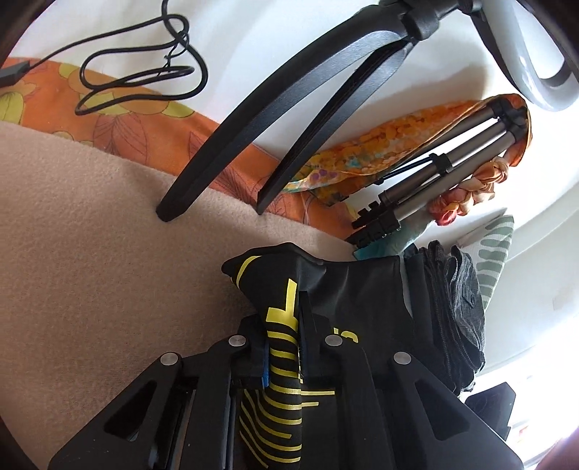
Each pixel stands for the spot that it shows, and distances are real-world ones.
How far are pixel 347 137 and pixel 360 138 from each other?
0.54 inches

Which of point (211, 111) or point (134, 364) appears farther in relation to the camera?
point (211, 111)

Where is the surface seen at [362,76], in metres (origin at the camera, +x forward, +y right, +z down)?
(0.087, 0.038, -0.083)

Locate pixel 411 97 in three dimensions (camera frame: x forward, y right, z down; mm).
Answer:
(163, 124, -142)

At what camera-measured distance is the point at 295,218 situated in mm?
203

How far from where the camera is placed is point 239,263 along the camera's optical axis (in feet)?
0.364

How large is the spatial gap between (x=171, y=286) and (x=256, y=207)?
0.291 feet

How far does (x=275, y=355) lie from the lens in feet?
0.270

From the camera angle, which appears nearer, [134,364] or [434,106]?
[134,364]

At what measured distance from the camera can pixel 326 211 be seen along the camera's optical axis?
25.8 cm

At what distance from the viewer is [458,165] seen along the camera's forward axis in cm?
18.1

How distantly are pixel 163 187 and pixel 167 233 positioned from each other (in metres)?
0.028

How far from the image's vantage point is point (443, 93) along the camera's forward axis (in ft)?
0.501

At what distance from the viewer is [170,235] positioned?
0.352 feet

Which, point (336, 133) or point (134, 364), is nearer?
point (134, 364)

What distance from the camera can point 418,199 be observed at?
209 mm

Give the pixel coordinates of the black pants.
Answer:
(362,289)

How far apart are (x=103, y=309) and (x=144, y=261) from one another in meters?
0.032
